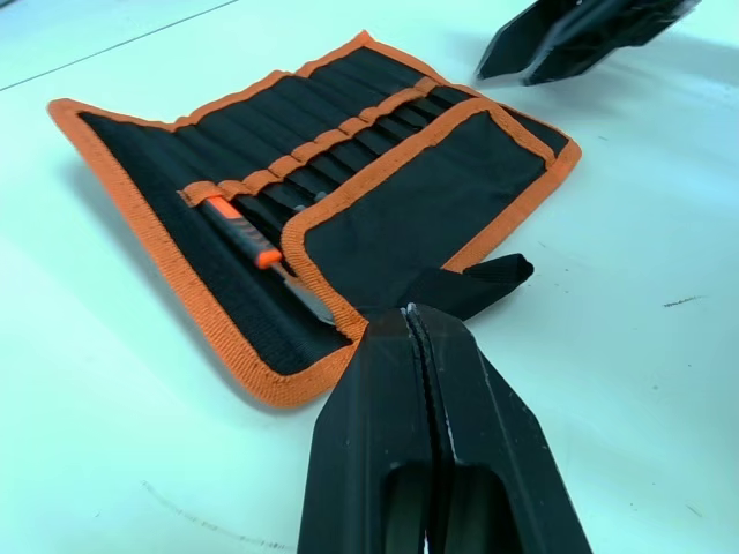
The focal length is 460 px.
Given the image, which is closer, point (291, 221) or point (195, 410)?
point (195, 410)

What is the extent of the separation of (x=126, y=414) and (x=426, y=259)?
11.7 centimetres

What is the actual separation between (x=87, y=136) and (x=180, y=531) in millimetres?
163

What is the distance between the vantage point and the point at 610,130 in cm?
24.3

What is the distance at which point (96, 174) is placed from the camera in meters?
0.182

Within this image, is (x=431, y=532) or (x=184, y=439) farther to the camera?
(x=184, y=439)

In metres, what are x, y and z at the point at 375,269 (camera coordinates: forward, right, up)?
(0.174, 0.002, 0.002)

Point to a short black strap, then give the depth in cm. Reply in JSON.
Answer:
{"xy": [491, 281], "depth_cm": 16.9}

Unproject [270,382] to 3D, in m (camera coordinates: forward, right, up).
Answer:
(0.143, -0.031, -0.034)

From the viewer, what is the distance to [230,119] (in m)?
0.231

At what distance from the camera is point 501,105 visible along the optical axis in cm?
25.4

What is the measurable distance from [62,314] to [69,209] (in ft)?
0.180

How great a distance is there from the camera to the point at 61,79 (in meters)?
0.250

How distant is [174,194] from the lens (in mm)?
185

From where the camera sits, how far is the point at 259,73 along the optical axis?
10.23 inches

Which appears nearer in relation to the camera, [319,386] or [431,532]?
[431,532]

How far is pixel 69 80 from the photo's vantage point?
24.9cm

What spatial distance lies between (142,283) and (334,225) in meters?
0.076
